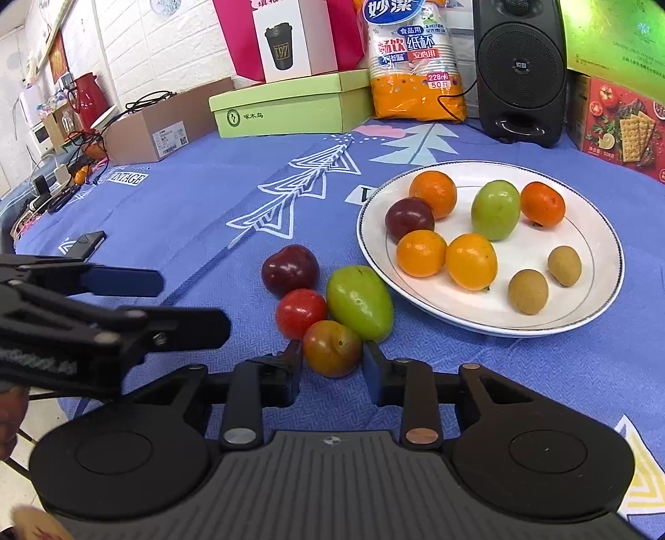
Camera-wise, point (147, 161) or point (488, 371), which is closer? Point (488, 371)
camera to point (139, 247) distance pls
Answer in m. 0.287 m
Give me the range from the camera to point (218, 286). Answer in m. 0.220 m
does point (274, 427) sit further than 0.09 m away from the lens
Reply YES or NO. YES
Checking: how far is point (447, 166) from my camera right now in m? 0.265 m
